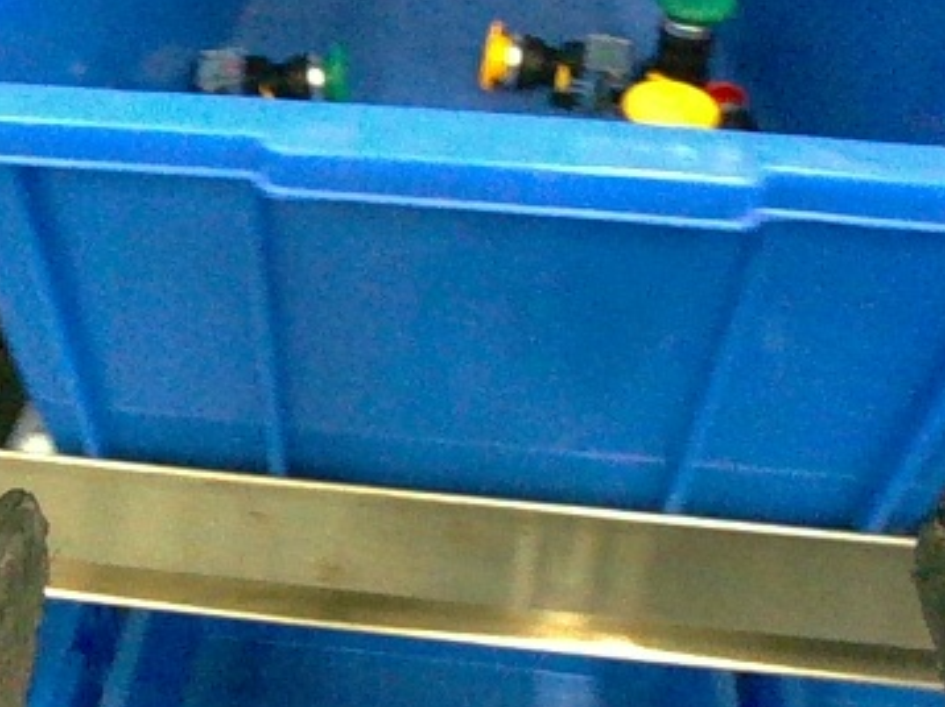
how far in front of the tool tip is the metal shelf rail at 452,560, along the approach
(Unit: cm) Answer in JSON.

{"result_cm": 18.0}

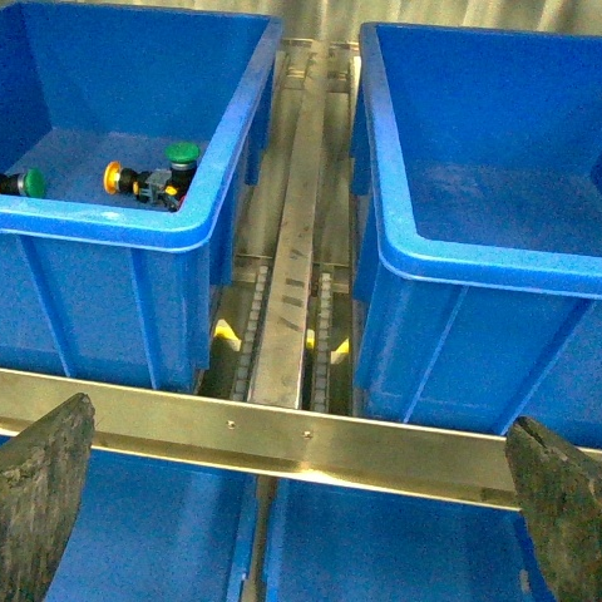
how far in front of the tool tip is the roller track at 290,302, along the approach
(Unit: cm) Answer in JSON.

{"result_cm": 29.3}

